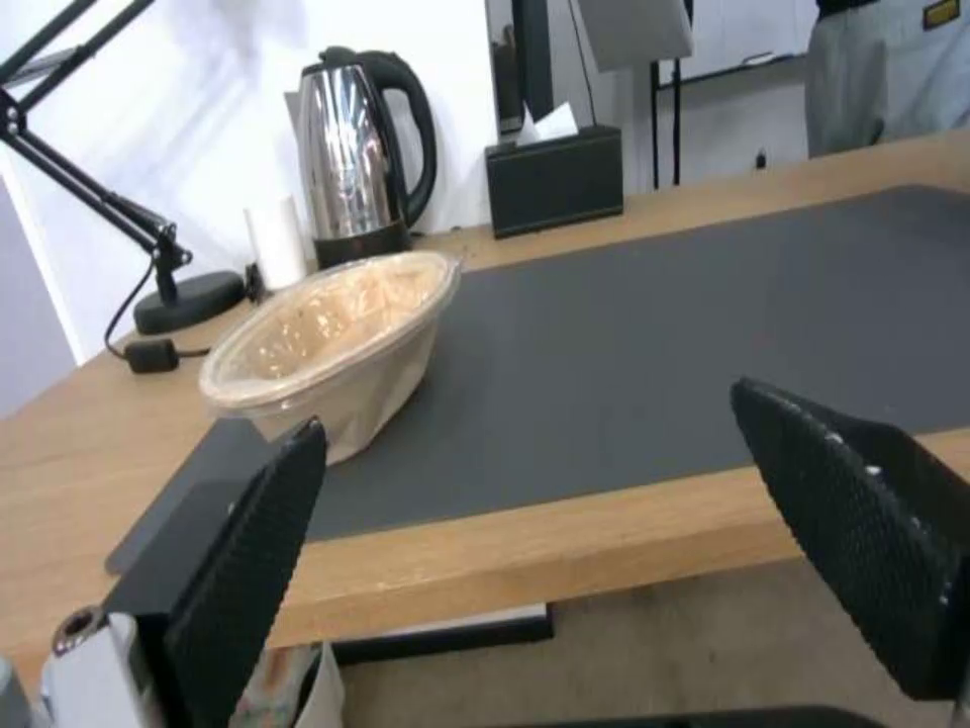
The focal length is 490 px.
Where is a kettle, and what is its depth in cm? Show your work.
Pixel: (362, 208)
Endpoints: (300, 162), (435, 141)
Apparent size = sqrt((435 - 300)**2 + (162 - 141)**2) = 137 px
Physical size ~ 20.1 cm
Depth = focal length * physical size / apparent size = 490 * 20.1 / 137 = 71.9 cm
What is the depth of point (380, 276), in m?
0.429
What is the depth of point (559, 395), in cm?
34.0
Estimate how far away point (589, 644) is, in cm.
109.1
